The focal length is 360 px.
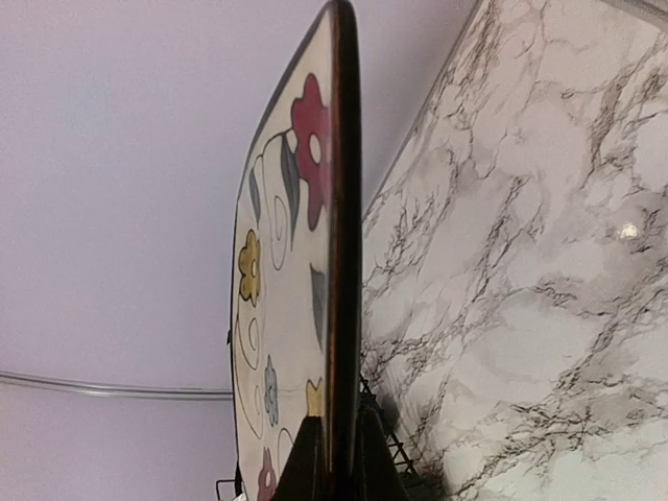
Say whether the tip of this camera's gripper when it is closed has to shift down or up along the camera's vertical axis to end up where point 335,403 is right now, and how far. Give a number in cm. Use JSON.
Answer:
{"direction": "up", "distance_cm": 2.0}

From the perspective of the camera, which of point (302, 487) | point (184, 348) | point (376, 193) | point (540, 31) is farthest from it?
point (184, 348)

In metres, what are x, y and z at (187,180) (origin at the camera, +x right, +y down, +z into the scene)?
(-0.185, -0.091, 0.454)

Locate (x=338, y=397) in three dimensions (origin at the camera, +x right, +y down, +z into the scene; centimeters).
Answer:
(0.3, 3.0, 6.9)

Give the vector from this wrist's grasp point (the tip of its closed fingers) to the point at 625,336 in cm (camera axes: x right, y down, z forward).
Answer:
(20.2, 0.8, 8.5)

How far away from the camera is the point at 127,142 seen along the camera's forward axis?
38.8 cm

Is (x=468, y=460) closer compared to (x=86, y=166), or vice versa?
(x=468, y=460)

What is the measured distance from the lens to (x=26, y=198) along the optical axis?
392mm

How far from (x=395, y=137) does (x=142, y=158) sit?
13.17 inches

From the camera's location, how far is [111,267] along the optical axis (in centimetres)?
53.5

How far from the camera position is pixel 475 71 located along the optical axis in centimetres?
33.0

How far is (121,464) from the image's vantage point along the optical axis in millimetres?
748

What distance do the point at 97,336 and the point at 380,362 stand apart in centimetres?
62.1

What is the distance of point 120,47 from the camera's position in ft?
0.985

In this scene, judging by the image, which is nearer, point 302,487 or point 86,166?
point 302,487

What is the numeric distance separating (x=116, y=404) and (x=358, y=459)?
3.591 ft

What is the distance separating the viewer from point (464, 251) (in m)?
0.342

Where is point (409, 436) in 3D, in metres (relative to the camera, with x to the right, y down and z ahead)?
(0.102, 0.228, 0.385)

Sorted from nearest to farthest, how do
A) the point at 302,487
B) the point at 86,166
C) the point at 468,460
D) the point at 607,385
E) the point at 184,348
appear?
1. the point at 302,487
2. the point at 607,385
3. the point at 468,460
4. the point at 86,166
5. the point at 184,348

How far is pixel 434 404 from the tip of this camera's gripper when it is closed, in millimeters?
312

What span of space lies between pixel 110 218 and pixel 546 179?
0.540 metres

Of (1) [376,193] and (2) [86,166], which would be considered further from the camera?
(1) [376,193]

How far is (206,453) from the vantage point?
0.876 meters

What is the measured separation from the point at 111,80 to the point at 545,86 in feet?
1.441

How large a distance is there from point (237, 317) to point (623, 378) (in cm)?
27.4

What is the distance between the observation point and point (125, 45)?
0.986ft

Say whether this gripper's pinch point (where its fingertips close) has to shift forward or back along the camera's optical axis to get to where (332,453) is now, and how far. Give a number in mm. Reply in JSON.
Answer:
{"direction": "back", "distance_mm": 25}
